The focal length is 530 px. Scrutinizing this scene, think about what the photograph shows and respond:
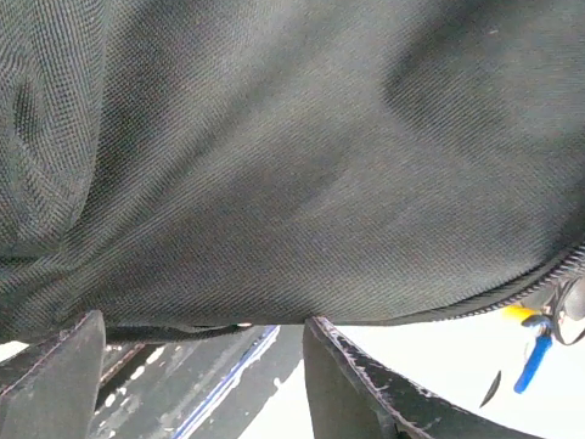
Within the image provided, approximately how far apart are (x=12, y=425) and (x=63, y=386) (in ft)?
0.08

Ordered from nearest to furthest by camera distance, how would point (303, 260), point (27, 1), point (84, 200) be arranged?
point (27, 1), point (84, 200), point (303, 260)

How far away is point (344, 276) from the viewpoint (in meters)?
0.17

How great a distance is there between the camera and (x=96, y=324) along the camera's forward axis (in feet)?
0.43

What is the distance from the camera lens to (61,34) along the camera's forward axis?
0.12 m

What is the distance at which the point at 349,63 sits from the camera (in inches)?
7.04

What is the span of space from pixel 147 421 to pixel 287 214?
0.19m

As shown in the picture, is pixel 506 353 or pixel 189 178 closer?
pixel 189 178

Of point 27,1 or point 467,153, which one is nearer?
point 27,1

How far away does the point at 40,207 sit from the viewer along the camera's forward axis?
0.13m

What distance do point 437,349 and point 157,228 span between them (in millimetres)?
552

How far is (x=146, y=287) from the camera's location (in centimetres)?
16.7

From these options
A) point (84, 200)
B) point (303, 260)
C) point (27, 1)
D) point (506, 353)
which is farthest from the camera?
point (506, 353)

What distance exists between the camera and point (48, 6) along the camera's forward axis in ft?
0.39

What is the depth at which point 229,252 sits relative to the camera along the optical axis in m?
0.17

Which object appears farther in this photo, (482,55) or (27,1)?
(482,55)

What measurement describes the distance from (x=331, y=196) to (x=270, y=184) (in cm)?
2.0

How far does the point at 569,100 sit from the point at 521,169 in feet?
0.09

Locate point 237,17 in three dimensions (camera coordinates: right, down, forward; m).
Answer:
(-0.017, -0.060, 0.158)

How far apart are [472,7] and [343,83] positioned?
47 millimetres

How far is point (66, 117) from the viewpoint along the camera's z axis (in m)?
0.13

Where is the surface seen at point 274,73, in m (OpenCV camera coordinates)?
(-0.006, -0.046, 0.168)

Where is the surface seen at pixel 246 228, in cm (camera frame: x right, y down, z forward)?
(-1.5, 0.3, 16.9)
